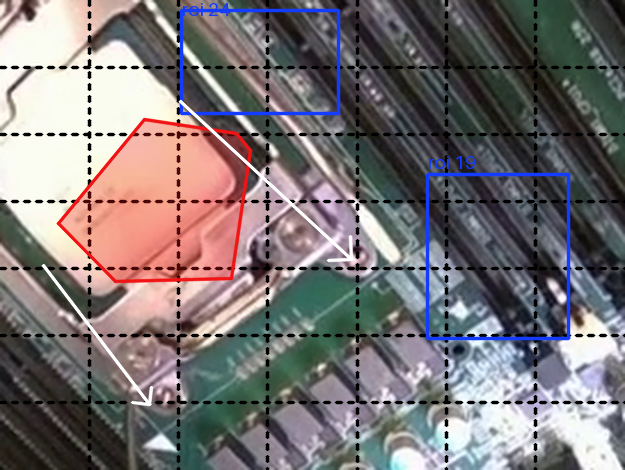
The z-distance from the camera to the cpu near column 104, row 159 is 18 cm.
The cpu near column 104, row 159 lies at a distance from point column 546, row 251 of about 9 cm.
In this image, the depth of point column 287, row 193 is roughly 19 cm.
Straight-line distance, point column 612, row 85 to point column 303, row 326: 8 cm.
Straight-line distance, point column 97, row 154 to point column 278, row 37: 4 cm.
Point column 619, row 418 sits 21 cm from the camera.
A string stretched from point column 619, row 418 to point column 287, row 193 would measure 9 cm.
